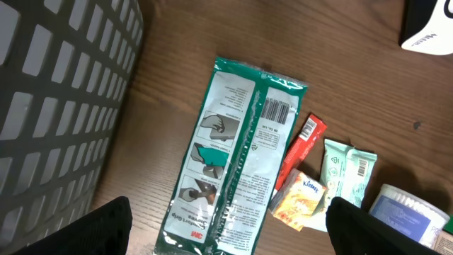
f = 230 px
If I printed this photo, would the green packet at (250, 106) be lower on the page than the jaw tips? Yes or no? No.
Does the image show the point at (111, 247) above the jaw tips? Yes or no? No.
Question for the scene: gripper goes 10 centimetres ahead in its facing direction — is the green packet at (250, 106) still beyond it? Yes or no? Yes.
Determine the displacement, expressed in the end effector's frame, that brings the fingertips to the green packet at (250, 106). It's 3.2 centimetres to the right, 4.4 centimetres down and 23.5 centimetres forward in the gripper's frame.
